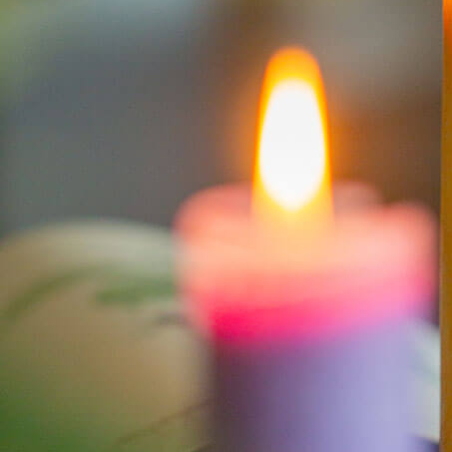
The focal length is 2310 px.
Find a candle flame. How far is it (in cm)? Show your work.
Pixel: (292, 144)
Edge pixels: (292, 48), (292, 224)
Span in the image = 224 − 48 = 176 px
Actual span ≈ 2.9 cm
Depth = focal length × actual span ÷ span in the image = 2310 × 2.9 ÷ 176 = 38.1 cm
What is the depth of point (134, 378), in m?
0.653
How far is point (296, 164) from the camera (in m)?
0.375
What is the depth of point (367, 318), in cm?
37.1
